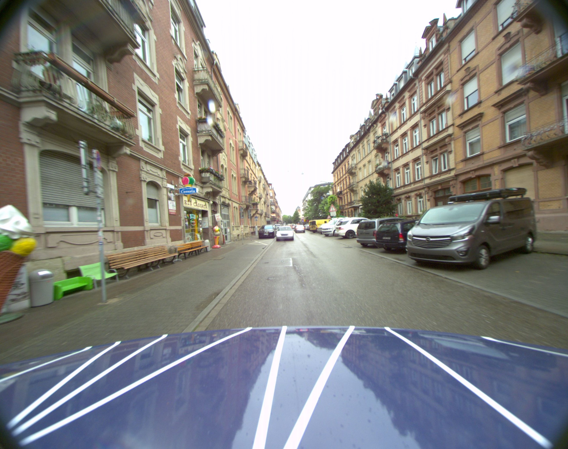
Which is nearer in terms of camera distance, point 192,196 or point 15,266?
point 15,266

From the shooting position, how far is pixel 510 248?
5998 mm

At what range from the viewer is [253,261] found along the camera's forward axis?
9402 mm

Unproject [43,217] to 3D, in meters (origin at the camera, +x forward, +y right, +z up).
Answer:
(5.01, -6.07, 0.22)

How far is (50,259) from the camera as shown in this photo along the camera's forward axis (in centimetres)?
479

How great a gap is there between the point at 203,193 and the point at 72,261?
9067 millimetres

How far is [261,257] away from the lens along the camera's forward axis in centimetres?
1076

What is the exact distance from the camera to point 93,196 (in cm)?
619

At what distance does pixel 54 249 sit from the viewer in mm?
4890

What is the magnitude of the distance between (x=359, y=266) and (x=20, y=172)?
9535 mm

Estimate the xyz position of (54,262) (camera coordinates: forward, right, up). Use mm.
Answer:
(4859, -5621, -858)

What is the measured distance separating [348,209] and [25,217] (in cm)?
4680

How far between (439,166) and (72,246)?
24.3m

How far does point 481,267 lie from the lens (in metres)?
5.41

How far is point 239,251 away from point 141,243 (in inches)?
236

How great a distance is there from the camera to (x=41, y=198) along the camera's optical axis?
4882 mm

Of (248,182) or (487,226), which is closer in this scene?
(487,226)

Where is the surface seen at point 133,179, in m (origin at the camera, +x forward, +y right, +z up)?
(7.61, -5.79, 1.79)

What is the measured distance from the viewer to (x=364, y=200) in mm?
25592

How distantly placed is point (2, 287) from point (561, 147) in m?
20.7

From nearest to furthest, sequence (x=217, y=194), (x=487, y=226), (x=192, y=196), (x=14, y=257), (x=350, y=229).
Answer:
(x=14, y=257) < (x=487, y=226) < (x=192, y=196) < (x=217, y=194) < (x=350, y=229)

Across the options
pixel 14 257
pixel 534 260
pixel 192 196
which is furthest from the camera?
pixel 192 196

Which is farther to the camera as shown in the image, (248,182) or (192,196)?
(248,182)
